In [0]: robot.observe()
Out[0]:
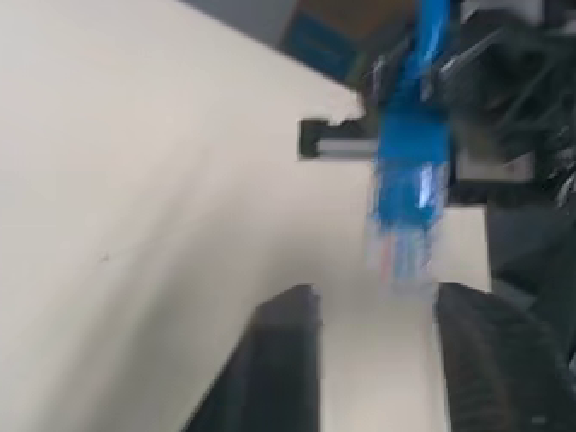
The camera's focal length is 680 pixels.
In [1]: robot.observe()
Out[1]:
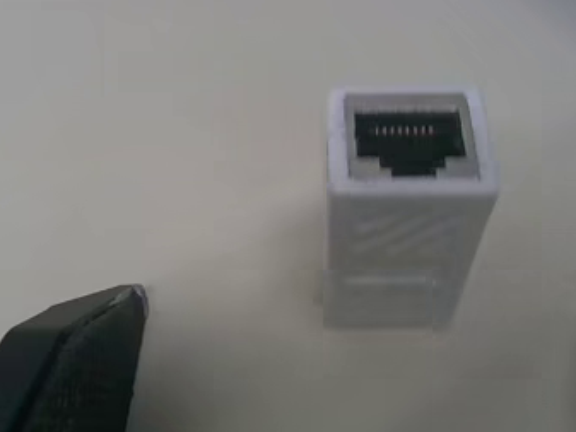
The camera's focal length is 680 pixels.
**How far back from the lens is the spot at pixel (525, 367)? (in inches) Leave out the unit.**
3.8

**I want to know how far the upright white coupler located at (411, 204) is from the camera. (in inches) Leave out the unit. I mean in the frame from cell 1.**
3.2

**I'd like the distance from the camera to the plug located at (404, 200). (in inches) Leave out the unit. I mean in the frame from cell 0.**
4.4

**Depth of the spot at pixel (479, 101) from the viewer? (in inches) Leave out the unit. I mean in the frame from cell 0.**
5.4

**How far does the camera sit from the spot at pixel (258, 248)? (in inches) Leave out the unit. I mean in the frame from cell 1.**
4.3

